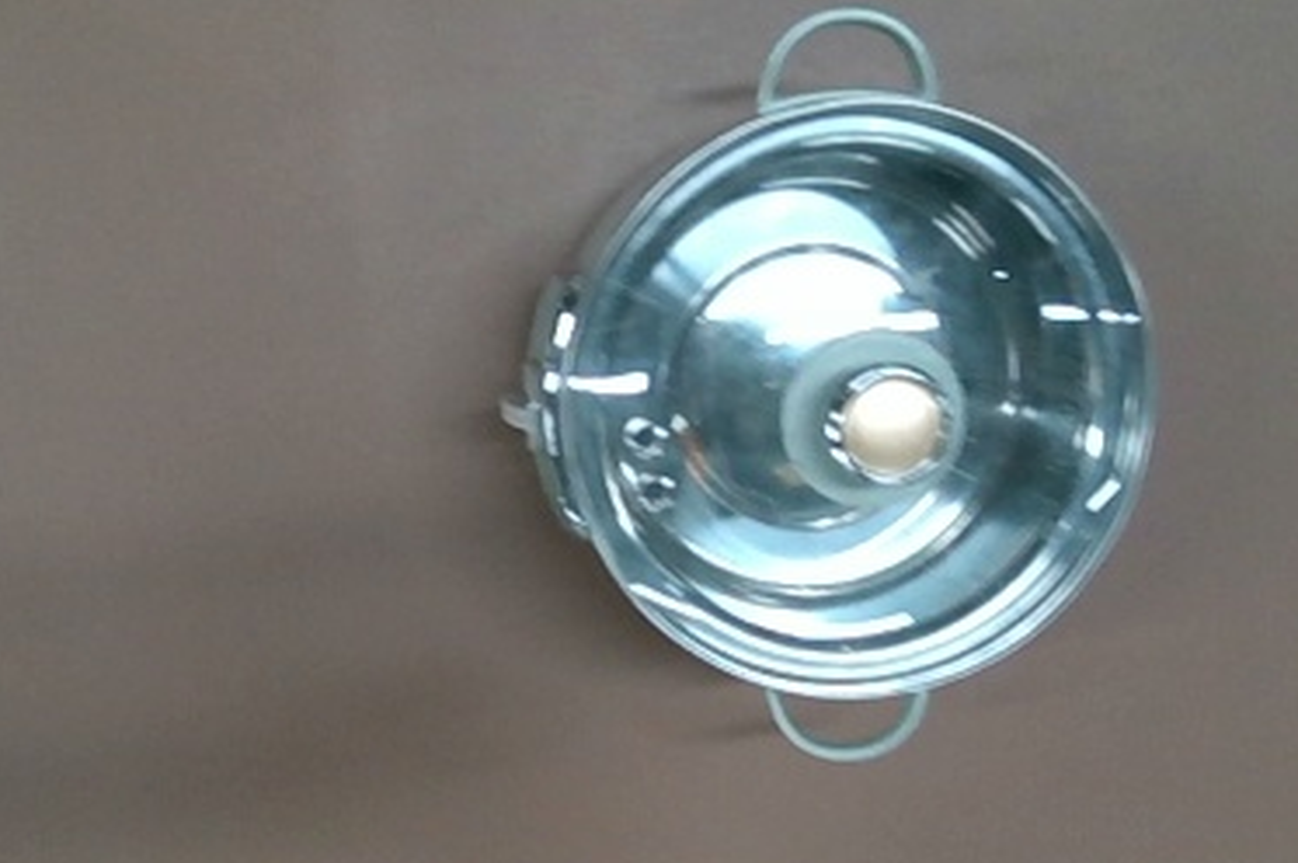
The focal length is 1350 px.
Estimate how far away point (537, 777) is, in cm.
70.9
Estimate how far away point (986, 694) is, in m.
0.71
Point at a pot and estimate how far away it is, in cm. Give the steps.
Pixel: (836, 405)
Edge pixels: (641, 610), (1065, 177)
Span in the image = √((1065 − 641)² + (610 − 177)²) = 606 px
Physical span ≈ 25.0 cm
Distance = focal length × physical span ÷ span in the image = 1350 × 25.0 ÷ 606 = 55.7 cm
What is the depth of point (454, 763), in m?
0.70
